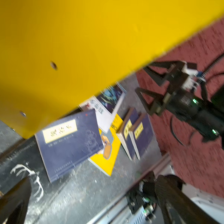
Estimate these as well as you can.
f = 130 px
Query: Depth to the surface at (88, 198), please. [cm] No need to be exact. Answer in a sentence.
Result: Along the camera's viewing axis, the surface at (88, 198) is 36cm out.
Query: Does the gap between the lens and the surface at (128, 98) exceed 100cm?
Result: no
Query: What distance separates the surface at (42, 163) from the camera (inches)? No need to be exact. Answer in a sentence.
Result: The depth of the surface at (42, 163) is 11in.
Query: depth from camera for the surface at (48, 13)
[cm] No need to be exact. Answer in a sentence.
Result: The distance between the lens and the surface at (48, 13) is 6cm.
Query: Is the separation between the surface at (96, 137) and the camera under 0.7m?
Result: yes
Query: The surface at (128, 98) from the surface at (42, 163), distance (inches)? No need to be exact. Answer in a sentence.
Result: The surface at (128, 98) and the surface at (42, 163) sit about 19in from each other.
